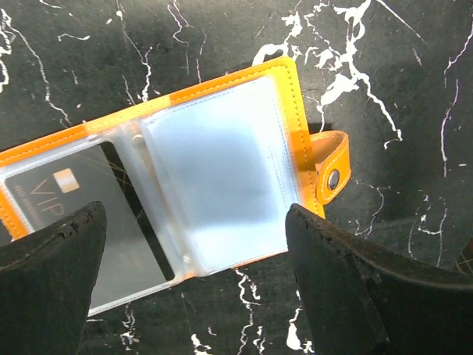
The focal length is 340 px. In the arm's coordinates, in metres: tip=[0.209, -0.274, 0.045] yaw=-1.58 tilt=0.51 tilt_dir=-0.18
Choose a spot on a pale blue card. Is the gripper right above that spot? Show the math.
Pale blue card: at (218, 163)
Where the gripper would land: (191, 193)
Gap right in the picture ≈ 0.013 m
Gap up in the picture ≈ 0.015 m
Picture right, in the arm's axes = (cos(yaw), sin(yaw)) = (cos(-1.58), sin(-1.58)) = (-0.009, -1.000)
Picture up, in the arm's axes = (-sin(yaw), cos(yaw)) = (1.000, -0.009)
Move = gap right × picture right + gap up × picture up = 0.013 × (-0.009, -1.000) + 0.015 × (1.000, -0.009) = (0.015, -0.013) m
New position = tip + move = (0.209, -0.274) + (0.015, -0.013) = (0.224, -0.287) m
Length of the move = √(0.015² + (-0.013)²) = 0.01985 m
Lined up (within 0.02 m)? 0.01985 < 0.02, so yes
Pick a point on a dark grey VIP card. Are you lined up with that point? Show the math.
Dark grey VIP card: at (56, 197)
Where the gripper would land: (191, 193)
Gap right in the picture ≈ -0.065 m
Gap up in the picture ≈ 0.000 m
Picture right, in the arm's axes = (cos(yaw), sin(yaw)) = (cos(-1.58), sin(-1.58)) = (-0.009, -1.000)
Picture up, in the arm's axes = (-sin(yaw), cos(yaw)) = (1.000, -0.009)
Move = gap right × picture right + gap up × picture up = -0.065 × (-0.009, -1.000) + 0.000 × (1.000, -0.009) = (0.001, 0.065) m
New position = tip + move = (0.209, -0.274) + (0.001, 0.065) = (0.210, -0.209) m
Length of the move = √(0.001² + 0.065²) = 0.065 m
Lined up (within 0.02 m)? 0.065 ≥ 0.02, so no
